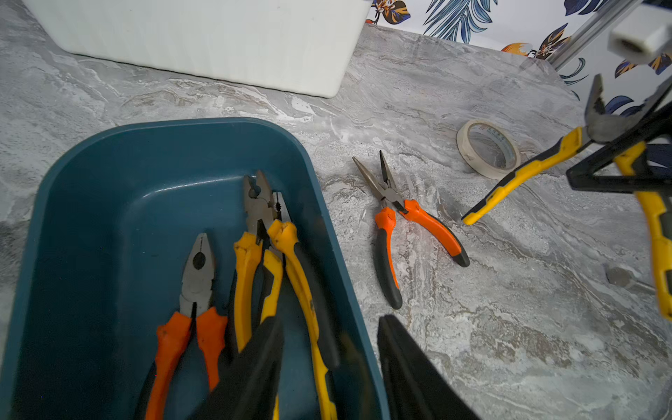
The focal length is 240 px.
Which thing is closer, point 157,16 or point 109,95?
point 157,16

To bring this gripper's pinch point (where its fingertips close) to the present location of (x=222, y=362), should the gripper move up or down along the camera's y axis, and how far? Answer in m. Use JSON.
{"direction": "down", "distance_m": 0.053}

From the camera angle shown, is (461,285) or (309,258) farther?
(461,285)

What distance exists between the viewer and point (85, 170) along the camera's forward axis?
6.16 inches

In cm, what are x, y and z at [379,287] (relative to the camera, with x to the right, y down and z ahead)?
(4.7, 8.0, 22.5)

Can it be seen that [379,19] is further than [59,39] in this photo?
Yes

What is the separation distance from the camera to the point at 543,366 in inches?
9.05

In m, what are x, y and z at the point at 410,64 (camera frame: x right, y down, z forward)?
(0.143, -0.224, 0.422)

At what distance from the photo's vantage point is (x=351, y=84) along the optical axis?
0.35m

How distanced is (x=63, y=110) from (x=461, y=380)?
438 millimetres

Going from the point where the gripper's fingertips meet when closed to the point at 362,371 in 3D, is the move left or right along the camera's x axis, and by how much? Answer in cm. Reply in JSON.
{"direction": "right", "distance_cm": 1.9}

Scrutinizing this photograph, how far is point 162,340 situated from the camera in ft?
0.52

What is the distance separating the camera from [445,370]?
20.7 centimetres

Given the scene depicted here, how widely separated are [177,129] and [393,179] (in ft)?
0.74

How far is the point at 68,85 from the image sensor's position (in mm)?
238

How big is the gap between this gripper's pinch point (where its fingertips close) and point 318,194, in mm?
99

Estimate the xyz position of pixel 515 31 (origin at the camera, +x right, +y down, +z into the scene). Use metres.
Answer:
(0.427, -0.360, 0.542)

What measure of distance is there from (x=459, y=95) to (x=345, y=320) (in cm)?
41.7

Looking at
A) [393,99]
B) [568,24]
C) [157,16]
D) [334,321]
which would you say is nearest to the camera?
[334,321]

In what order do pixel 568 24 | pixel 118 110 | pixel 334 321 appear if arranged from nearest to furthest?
1. pixel 334 321
2. pixel 118 110
3. pixel 568 24

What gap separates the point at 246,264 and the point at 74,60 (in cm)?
29.1

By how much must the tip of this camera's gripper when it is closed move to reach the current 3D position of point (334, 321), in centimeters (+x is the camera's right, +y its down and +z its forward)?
(0.2, 2.8, 6.5)

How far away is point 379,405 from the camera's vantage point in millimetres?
133

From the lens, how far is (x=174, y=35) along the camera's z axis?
23.5cm

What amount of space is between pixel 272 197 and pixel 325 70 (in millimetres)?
163

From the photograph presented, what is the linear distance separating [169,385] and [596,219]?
0.55 m

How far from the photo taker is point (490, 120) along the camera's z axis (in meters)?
0.41
